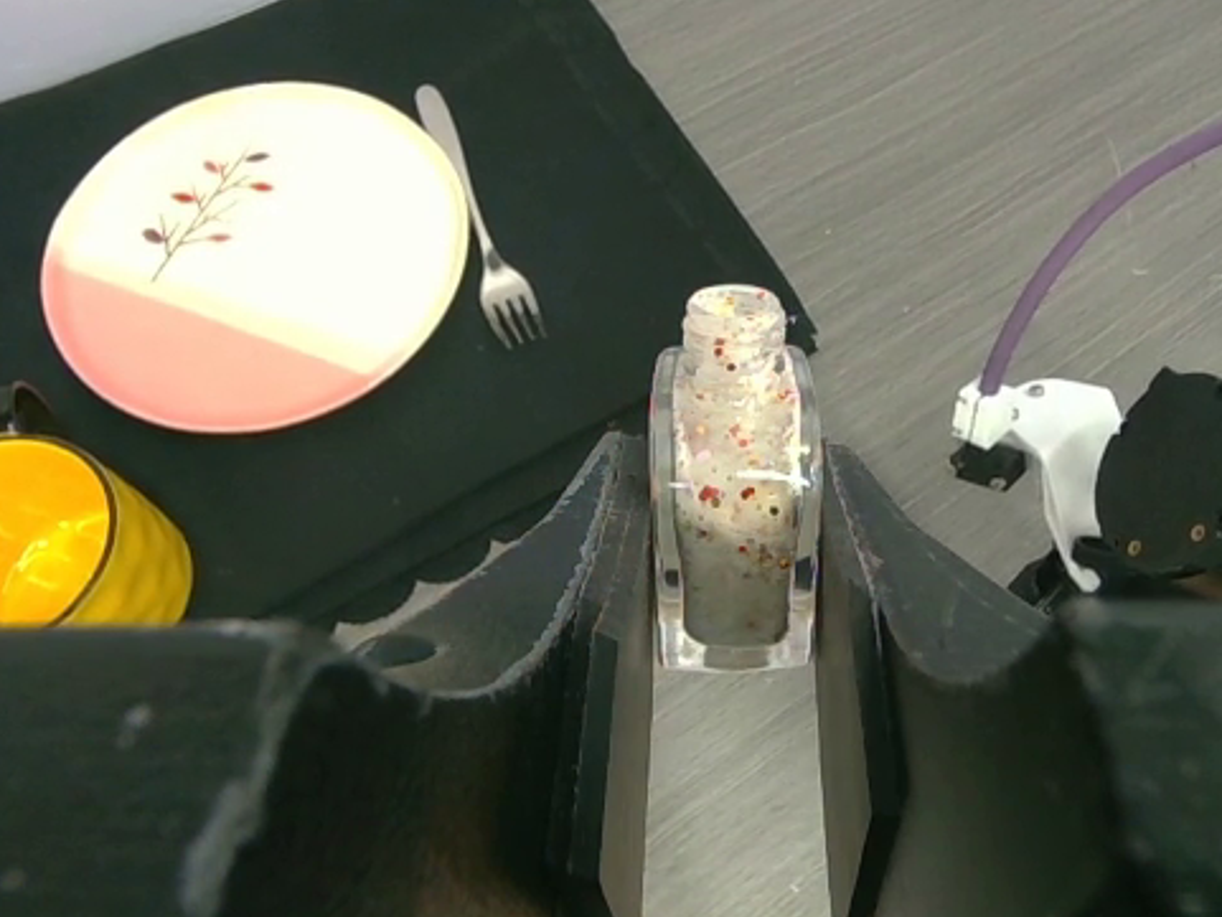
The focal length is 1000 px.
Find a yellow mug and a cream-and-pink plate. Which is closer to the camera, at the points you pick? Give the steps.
Yellow mug: pixel (52, 542), depth ≈ 43.2 cm
Cream-and-pink plate: pixel (255, 260), depth ≈ 51.2 cm
Compare the depths: 43.2 < 51.2
Answer: yellow mug
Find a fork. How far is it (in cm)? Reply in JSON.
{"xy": [509, 301], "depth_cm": 51.6}
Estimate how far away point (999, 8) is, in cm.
65.7
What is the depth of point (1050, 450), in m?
0.341
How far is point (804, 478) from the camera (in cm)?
11.7
